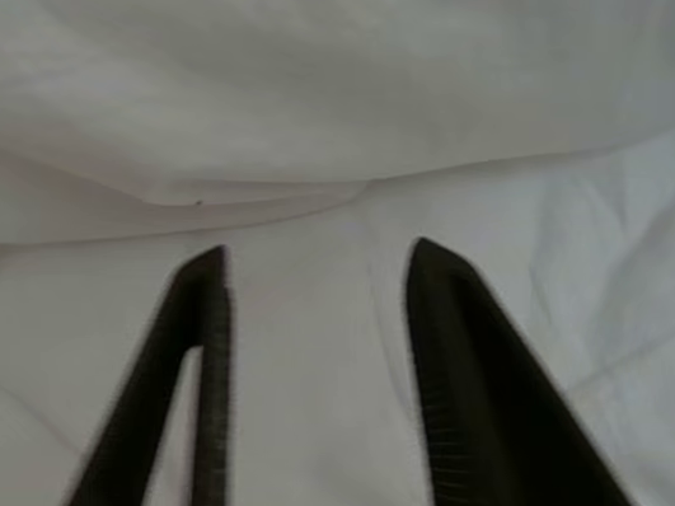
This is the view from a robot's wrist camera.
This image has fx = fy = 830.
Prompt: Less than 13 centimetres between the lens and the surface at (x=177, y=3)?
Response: No

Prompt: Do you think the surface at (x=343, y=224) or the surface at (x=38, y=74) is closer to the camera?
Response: The surface at (x=38, y=74)

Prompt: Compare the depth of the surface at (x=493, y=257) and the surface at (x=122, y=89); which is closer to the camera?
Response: The surface at (x=122, y=89)

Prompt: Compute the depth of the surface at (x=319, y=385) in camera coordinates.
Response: Roughly 22.8 centimetres

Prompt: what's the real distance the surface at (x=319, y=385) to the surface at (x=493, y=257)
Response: Roughly 6.4 centimetres

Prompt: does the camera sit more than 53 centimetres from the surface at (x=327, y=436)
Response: No

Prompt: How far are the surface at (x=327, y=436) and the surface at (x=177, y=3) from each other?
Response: Roughly 11.4 centimetres

